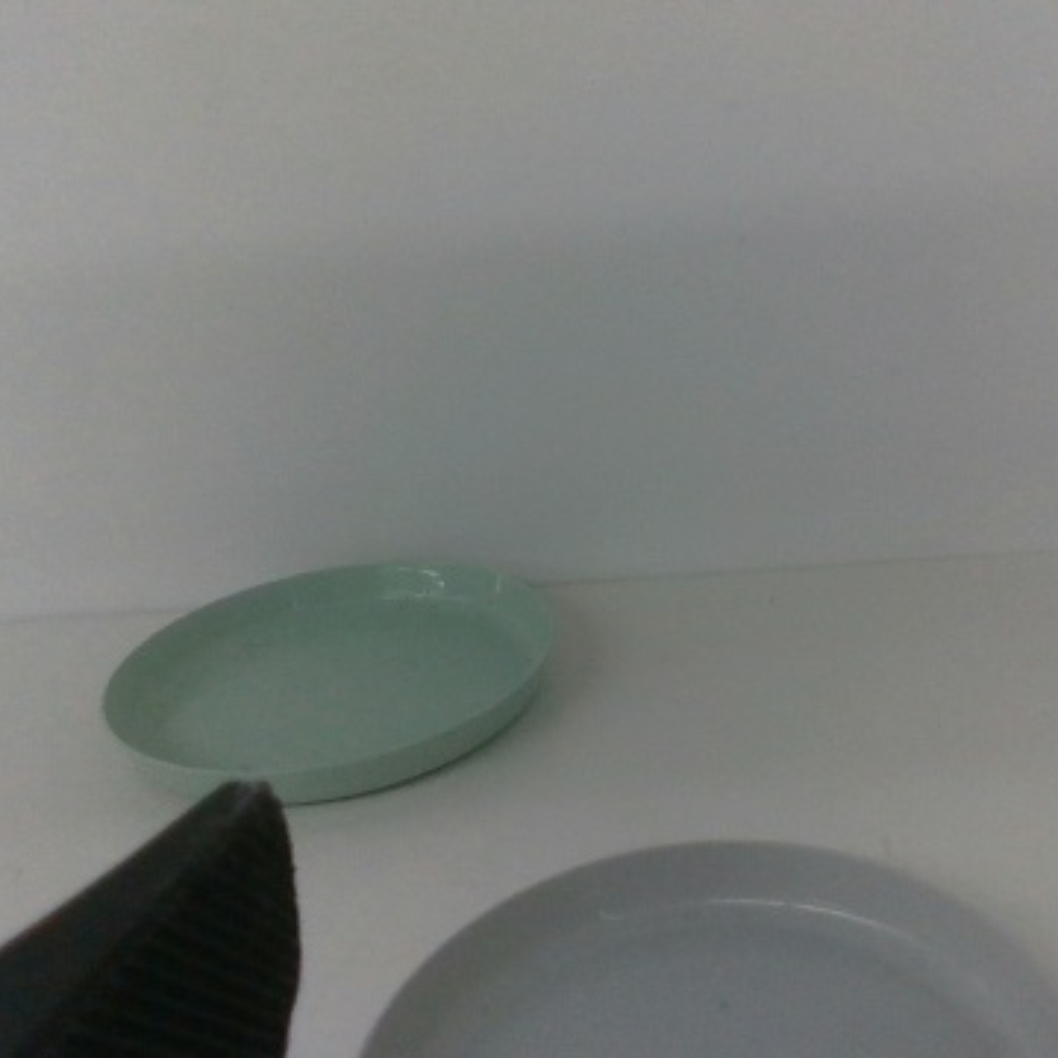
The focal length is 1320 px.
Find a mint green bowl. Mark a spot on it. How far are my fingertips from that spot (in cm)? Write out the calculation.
Where the fingertips would meet: at (688, 893), depth: about 11.9 cm
Mint green bowl: at (354, 671), depth: about 58.2 cm
Forward = object depth - fingertip depth = 58.2 - 11.9 = 46.3 cm
Right of the fingertips: about -11.8 cm
Down from the fingertips: about 2.8 cm
Total distance = sqrt(forward^2 + right^2 + down^2) = sqrt(46.3^2 + (-11.8)^2 + 2.8^2) = 47.9 cm
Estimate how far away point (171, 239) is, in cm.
59.3
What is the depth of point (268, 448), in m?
0.632
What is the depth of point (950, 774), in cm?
47.2
